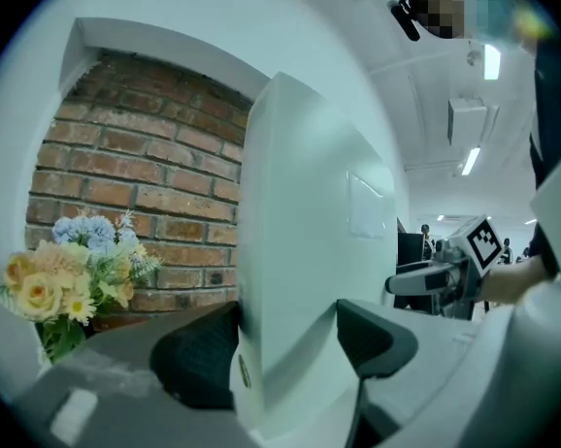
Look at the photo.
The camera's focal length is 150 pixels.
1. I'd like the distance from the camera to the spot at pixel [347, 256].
approx. 9.3 cm
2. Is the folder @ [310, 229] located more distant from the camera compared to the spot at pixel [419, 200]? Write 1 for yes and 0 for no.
0
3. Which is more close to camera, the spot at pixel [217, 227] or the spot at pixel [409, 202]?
the spot at pixel [217, 227]
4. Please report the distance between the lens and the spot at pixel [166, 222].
approx. 28.1 cm
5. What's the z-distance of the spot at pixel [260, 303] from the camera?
approx. 6.1 cm
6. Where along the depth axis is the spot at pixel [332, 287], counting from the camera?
approx. 8.3 cm
